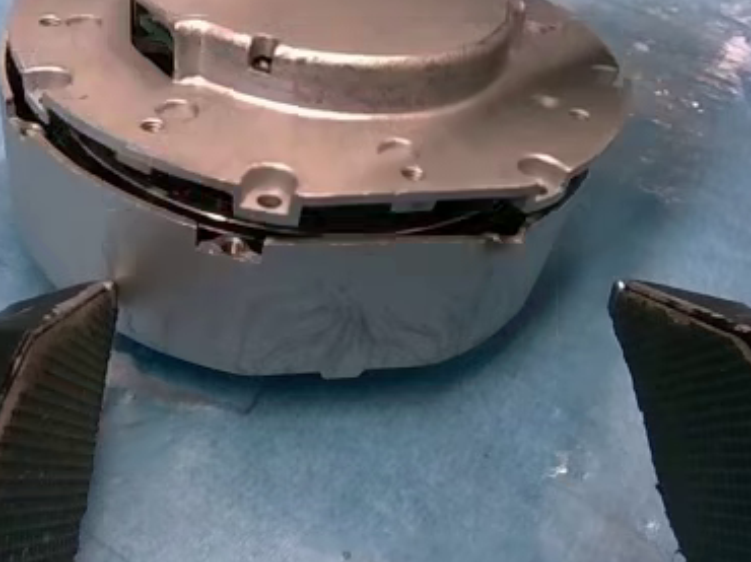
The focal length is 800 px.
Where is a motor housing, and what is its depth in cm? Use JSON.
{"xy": [277, 293], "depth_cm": 10.0}
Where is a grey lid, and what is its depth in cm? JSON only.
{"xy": [299, 31], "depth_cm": 10.4}
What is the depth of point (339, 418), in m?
0.114
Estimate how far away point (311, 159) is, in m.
0.096
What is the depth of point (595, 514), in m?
0.108
